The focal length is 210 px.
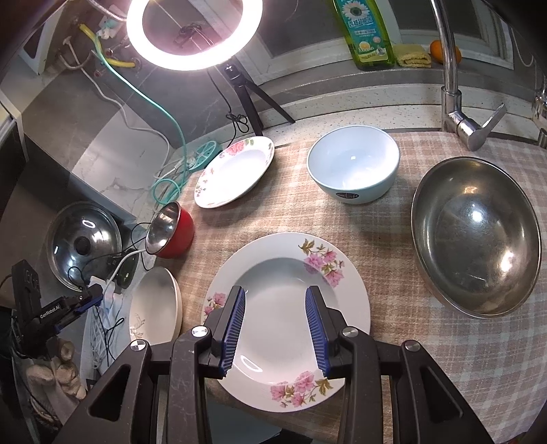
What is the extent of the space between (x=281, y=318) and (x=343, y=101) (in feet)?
1.468

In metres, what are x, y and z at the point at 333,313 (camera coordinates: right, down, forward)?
(0.027, 0.035, 0.091)

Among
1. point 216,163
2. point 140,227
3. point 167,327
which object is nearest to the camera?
point 167,327

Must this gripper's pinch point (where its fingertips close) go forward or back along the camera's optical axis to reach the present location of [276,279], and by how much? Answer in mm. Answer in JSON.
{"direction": "forward", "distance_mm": 125}

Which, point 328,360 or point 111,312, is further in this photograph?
point 111,312

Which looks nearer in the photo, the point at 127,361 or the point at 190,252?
the point at 127,361

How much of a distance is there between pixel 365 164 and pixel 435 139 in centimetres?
14.2

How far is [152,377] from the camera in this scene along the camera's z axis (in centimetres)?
5.8

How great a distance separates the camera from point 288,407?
0.512 ft

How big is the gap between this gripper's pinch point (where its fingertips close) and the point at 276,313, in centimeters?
11.9

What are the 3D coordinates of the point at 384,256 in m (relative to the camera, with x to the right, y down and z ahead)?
(0.119, 0.021, 0.209)

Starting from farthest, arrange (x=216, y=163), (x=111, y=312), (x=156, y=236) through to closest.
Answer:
(x=111, y=312) → (x=216, y=163) → (x=156, y=236)

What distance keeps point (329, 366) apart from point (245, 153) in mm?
416

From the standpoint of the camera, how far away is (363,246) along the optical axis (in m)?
0.224

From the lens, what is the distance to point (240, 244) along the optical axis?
313 mm

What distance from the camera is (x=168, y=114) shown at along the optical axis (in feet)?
1.271

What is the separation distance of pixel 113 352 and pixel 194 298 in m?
0.439

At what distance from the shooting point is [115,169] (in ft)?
1.605

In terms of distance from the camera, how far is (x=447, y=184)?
143mm

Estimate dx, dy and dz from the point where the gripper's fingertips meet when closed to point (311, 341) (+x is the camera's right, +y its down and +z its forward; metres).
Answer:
(0.038, 0.074, 0.073)

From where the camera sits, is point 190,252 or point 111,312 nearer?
point 190,252

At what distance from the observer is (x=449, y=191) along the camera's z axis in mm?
144

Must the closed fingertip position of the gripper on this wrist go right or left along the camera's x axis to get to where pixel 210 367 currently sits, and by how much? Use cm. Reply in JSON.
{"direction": "left", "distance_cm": 2.4}

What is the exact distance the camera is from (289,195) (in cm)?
31.0

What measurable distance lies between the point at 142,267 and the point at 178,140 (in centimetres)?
44.2

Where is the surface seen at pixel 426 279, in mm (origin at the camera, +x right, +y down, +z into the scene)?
(113, 31, 126)

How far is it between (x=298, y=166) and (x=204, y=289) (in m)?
0.251
